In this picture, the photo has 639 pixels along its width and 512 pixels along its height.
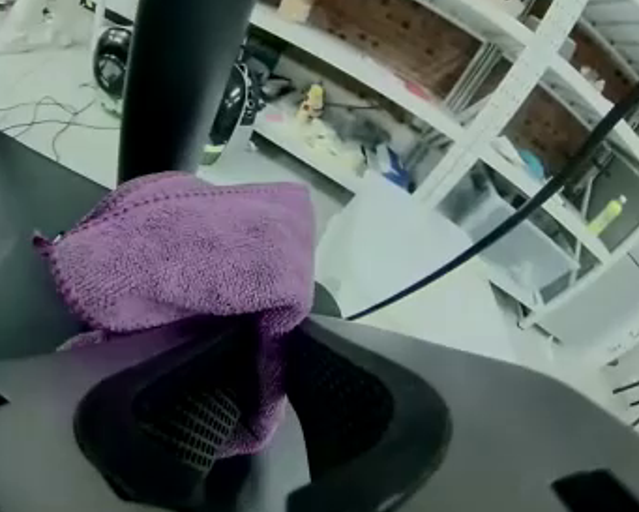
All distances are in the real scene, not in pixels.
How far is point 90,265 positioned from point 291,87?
5.403 feet

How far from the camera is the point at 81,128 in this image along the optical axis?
80.4 centimetres

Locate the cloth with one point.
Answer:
[182, 252]

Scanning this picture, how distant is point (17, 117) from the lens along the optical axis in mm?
646

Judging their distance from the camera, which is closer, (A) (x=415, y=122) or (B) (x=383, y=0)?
(B) (x=383, y=0)

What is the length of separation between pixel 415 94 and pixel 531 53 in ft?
1.435

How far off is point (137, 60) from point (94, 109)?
130.7 cm

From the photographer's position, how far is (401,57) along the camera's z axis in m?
1.296

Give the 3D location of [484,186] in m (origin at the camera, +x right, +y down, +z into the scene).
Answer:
(0.743, -0.271, 1.180)

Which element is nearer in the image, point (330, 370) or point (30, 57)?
point (330, 370)

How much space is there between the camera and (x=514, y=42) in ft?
2.432

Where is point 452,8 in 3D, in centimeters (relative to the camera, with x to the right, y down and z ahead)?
(62.2, -99.2, 87.3)

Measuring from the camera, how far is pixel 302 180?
4.336ft

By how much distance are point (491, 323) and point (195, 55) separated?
86.7 cm

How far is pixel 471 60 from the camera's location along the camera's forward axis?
1.178 metres

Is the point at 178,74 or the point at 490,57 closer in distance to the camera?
the point at 178,74

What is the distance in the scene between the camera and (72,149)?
2.436ft

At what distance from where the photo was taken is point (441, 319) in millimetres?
634
